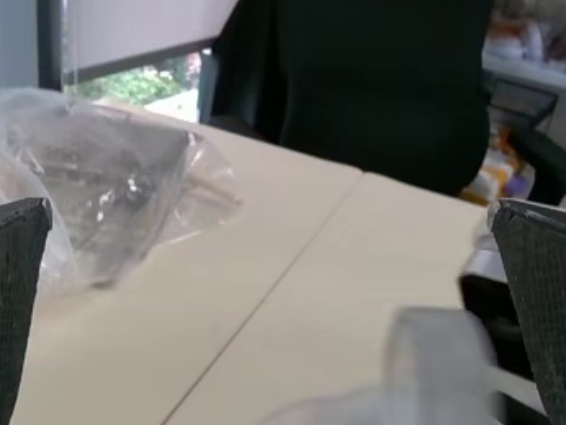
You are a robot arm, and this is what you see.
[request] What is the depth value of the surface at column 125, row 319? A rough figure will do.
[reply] Estimated at 47 cm.
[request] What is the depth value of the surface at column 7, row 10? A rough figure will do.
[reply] Estimated at 97 cm.
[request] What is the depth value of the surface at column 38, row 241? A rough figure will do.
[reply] Estimated at 9 cm.
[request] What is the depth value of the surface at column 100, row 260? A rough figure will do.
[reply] Estimated at 50 cm.
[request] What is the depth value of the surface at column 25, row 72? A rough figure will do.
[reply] Estimated at 100 cm.
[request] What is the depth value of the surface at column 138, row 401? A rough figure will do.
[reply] Estimated at 41 cm.
